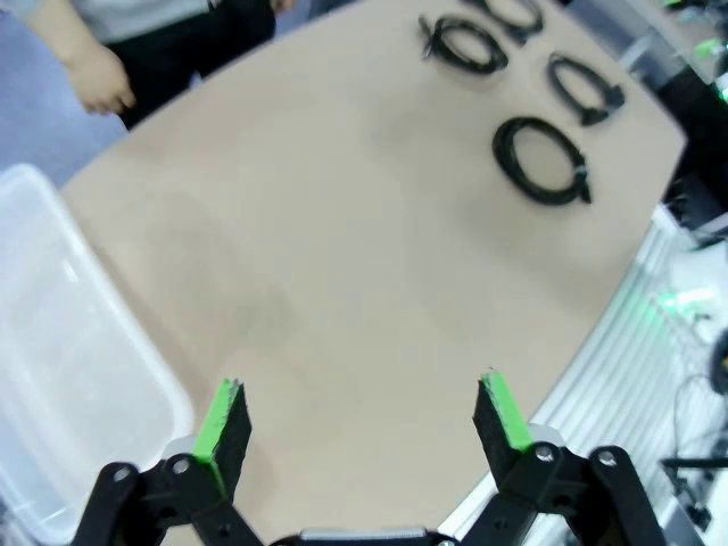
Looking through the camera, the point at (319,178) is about 19 inches away.
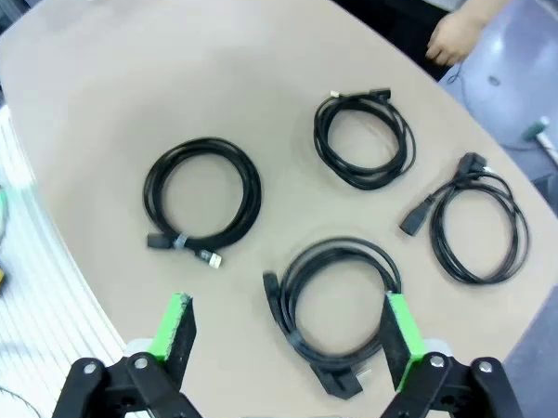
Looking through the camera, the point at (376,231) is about 16 inches away.
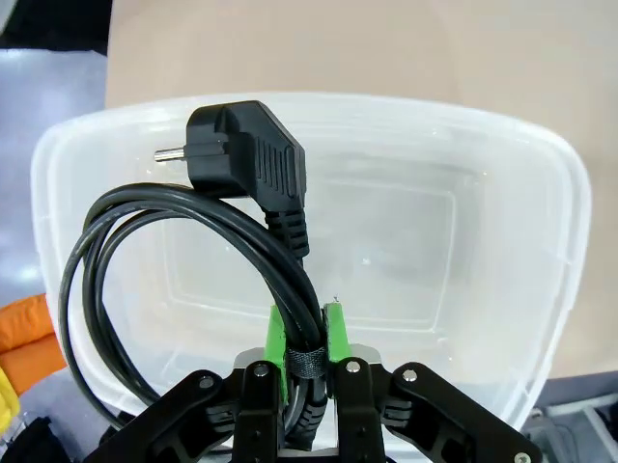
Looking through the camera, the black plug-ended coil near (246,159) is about 5 inches away.
